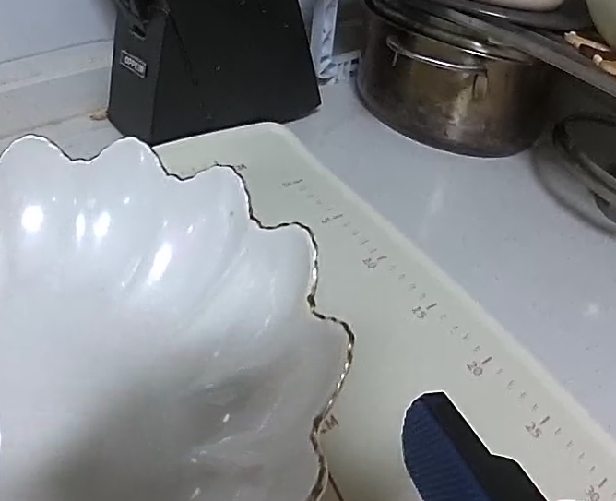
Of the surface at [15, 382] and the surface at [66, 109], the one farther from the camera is the surface at [66, 109].
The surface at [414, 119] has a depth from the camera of 0.493 metres.
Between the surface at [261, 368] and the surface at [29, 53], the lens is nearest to the surface at [261, 368].
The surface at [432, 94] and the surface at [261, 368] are 0.313 metres apart.
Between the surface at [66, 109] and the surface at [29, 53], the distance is 0.063 metres.
